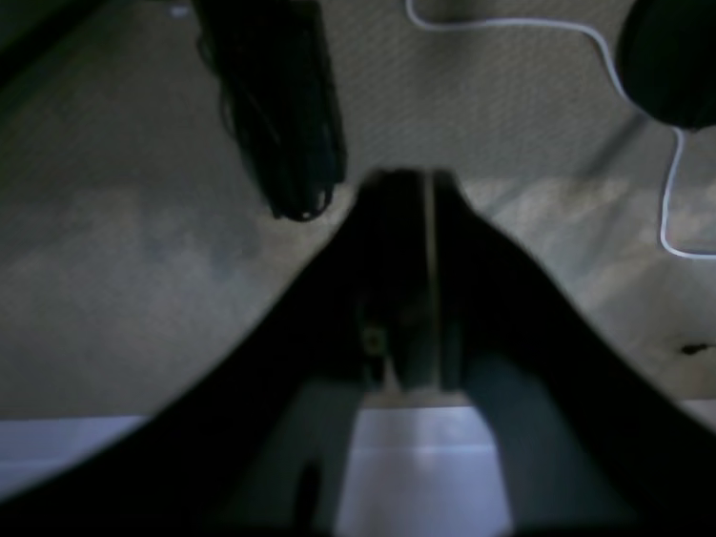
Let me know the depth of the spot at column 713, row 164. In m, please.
0.689
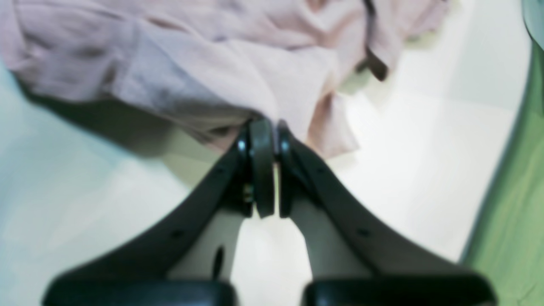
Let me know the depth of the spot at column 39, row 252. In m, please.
0.154
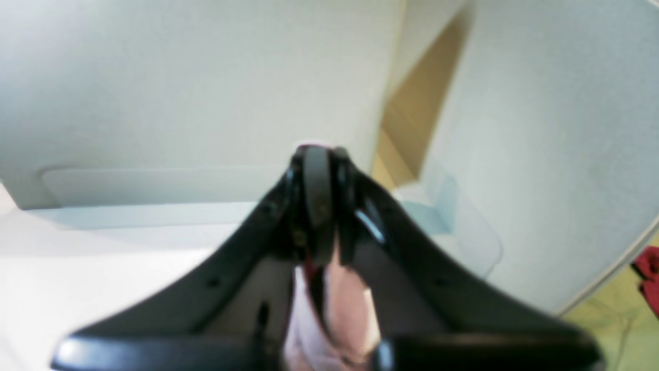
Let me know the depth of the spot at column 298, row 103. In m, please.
0.461
